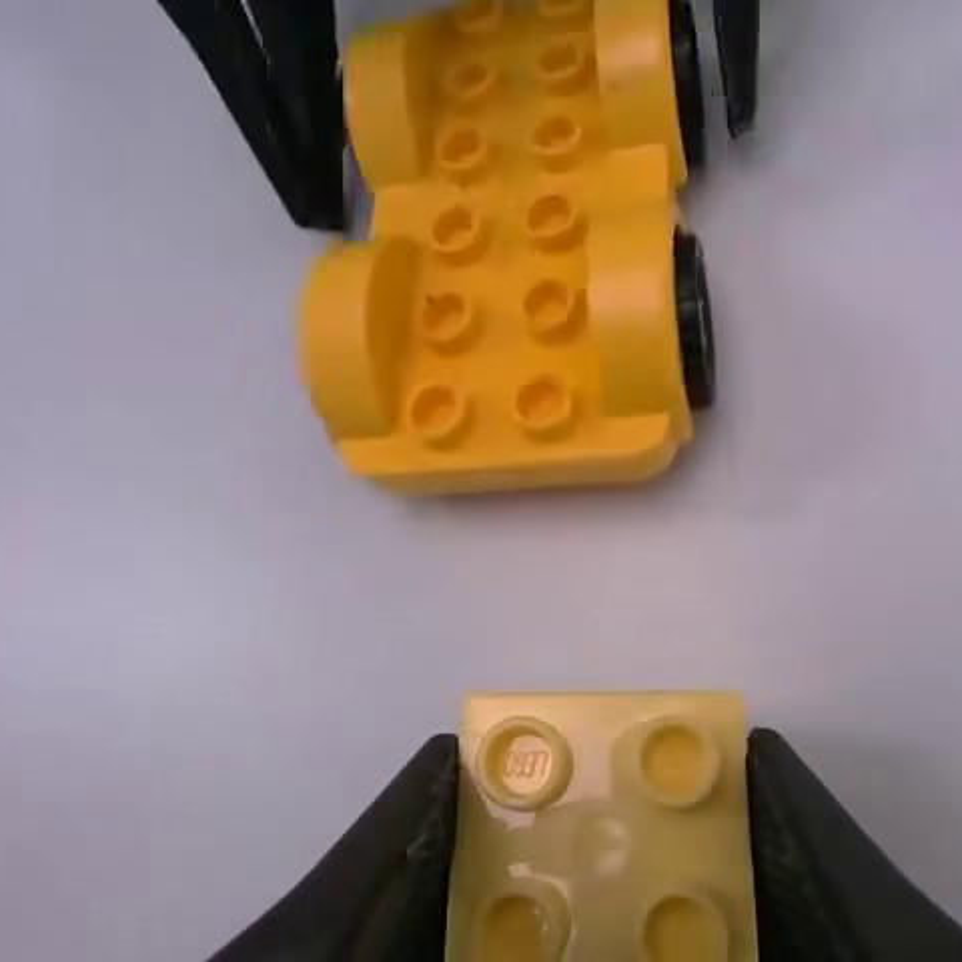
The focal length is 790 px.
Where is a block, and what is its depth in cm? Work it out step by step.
Position in the image: (600, 838)
Endpoints: (457, 826), (750, 826)
Size in the image = 750 − 457 = 293 px
True size ≈ 3.1 cm
Distance from the camera = focal length × true size ÷ size in the image = 790 × 3.1 ÷ 293 = 8.4 cm
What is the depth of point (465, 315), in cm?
11.5
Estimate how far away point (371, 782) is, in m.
0.120
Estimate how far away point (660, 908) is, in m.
0.078
